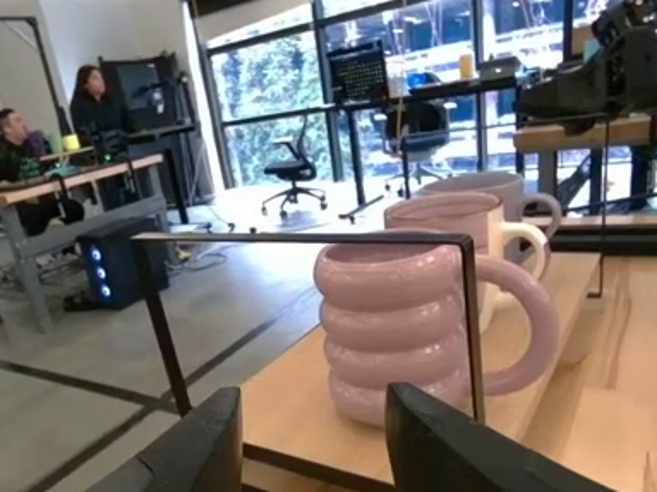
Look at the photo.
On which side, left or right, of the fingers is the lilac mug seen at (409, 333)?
Right

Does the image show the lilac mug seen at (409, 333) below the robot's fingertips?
No

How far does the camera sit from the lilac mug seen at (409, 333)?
0.303 meters

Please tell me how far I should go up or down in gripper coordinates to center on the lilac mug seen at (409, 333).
0.058 meters down

